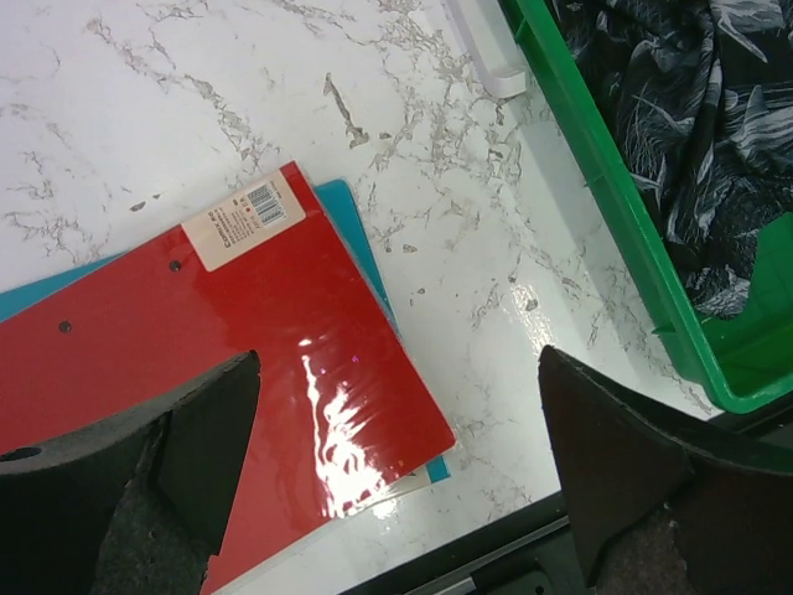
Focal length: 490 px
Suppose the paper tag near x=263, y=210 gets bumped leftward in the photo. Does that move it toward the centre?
no

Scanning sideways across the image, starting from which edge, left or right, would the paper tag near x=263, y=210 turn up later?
right

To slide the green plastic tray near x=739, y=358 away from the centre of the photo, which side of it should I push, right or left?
left

